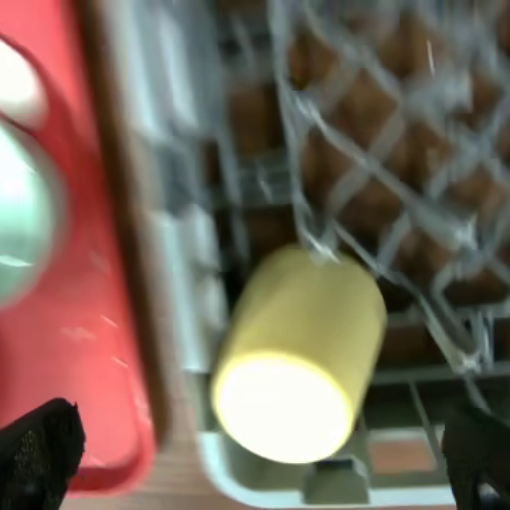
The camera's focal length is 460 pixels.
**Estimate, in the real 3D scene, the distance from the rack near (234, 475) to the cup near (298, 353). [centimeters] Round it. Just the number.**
7

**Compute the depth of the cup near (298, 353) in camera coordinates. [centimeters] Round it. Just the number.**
18

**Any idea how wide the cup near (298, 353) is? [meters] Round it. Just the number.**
0.06

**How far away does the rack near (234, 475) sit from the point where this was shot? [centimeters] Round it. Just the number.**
20

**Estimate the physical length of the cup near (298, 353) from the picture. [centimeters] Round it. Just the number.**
10

